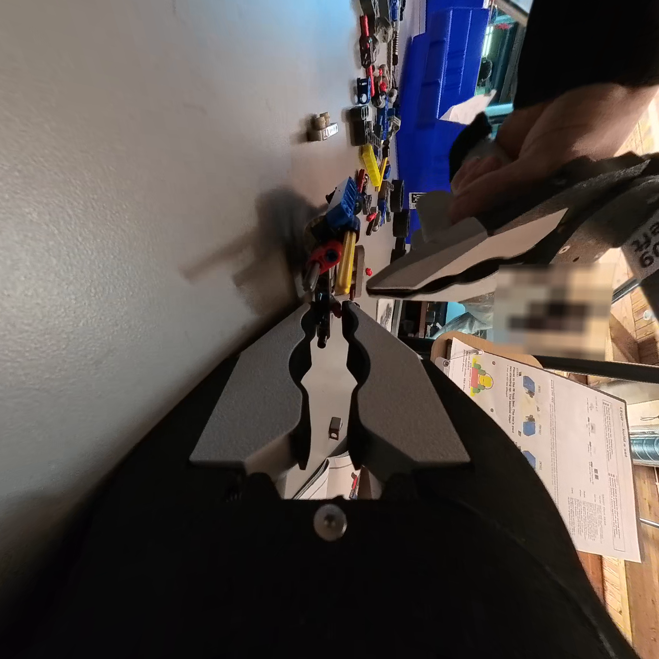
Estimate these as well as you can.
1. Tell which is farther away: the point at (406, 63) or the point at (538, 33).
the point at (406, 63)
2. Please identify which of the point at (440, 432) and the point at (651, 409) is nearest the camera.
the point at (440, 432)
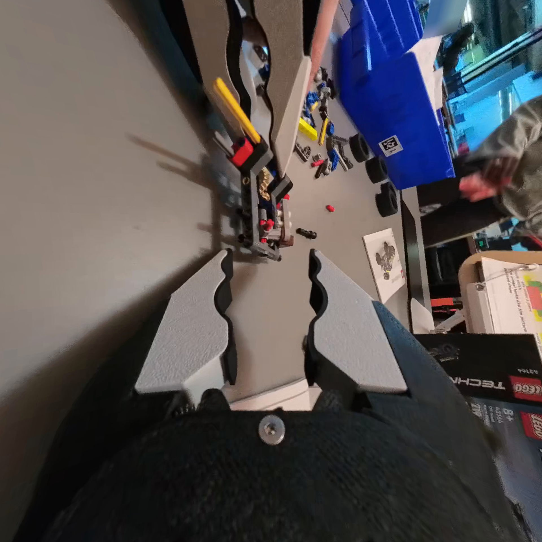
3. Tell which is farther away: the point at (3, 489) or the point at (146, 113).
the point at (146, 113)
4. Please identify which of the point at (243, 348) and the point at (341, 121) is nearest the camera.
the point at (243, 348)
